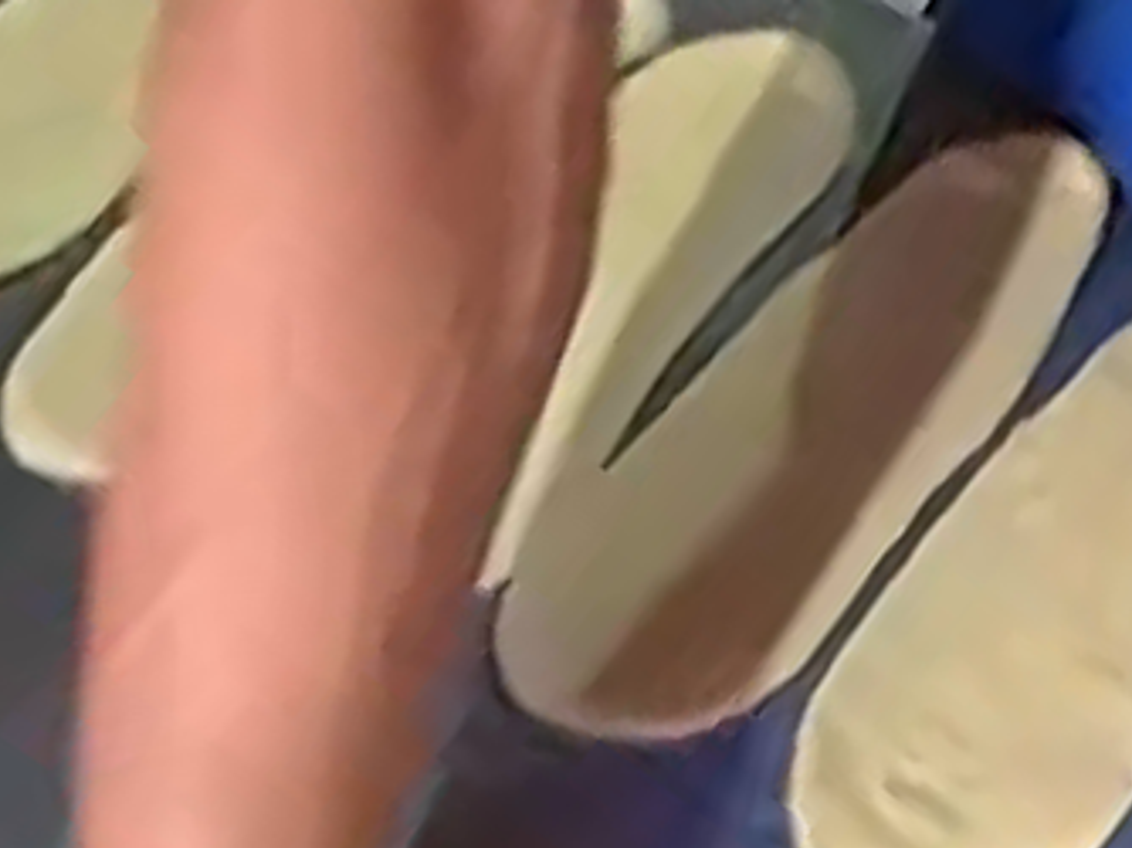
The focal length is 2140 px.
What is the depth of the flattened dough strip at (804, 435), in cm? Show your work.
Endpoints: (517, 702), (1110, 190)
Physical size ≈ 19.0 cm
Size in the image = √((1110 - 517)² + (702 - 190)²) = 783 px
Distance from the camera = focal length · physical size / size in the image = 2140 · 19.0 / 783 = 51.9 cm
